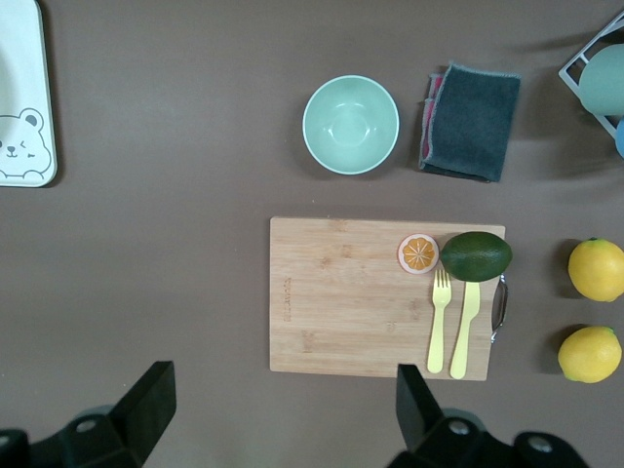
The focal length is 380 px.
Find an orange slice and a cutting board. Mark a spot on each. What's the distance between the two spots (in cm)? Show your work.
Orange slice: pixel (419, 253), depth ≈ 53.6 cm
Cutting board: pixel (349, 314), depth ≈ 56.3 cm
Offset in the image plane ≈ 13.4 cm
Depth offset = 56.3 − 53.6 = 2.7 cm
Total distance = √(offset in the image plane² + depth offset²) = √(13.4² + 2.7²) = 13.7 cm
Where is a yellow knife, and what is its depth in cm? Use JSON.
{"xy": [471, 294], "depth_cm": 54.4}
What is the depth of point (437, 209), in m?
0.54
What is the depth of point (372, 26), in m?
0.50
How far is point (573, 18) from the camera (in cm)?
48.8
